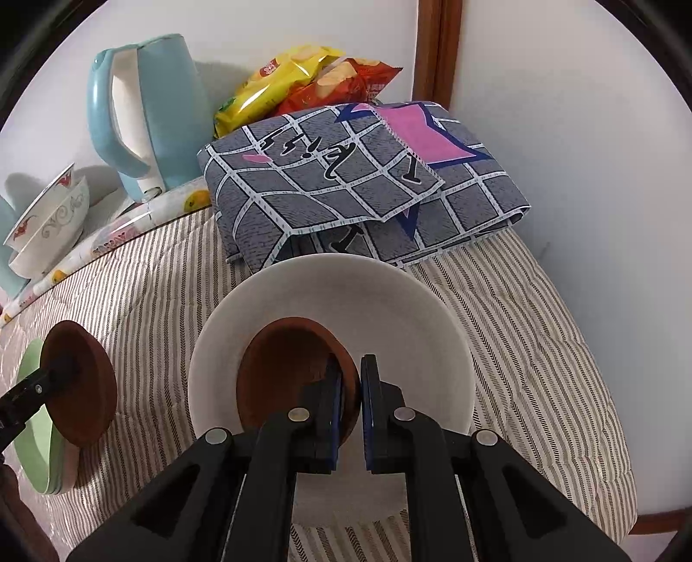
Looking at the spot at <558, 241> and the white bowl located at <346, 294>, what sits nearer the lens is the white bowl located at <346, 294>.
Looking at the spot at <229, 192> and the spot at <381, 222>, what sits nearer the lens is the spot at <229, 192>.
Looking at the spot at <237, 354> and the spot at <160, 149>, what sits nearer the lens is the spot at <237, 354>.
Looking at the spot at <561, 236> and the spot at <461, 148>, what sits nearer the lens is the spot at <461, 148>.
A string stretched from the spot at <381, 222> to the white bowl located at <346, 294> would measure 9.2 cm.
